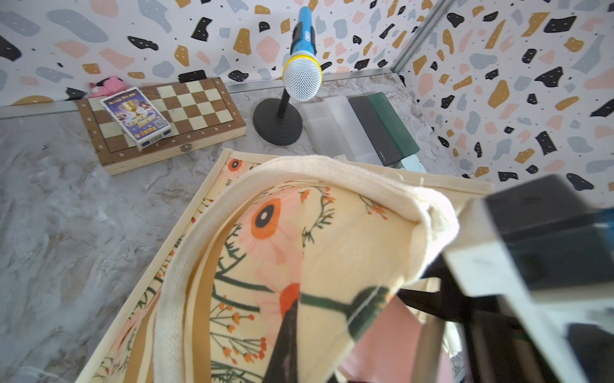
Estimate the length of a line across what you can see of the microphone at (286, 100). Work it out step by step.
Actual size ~ 20.7 cm
Edge pixels: (269, 142), (313, 38)
Size in the image = sqrt((313 - 269)**2 + (142 - 38)**2) = 113 px
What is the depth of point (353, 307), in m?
0.072
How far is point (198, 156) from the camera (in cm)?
40.3
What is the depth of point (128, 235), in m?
0.326
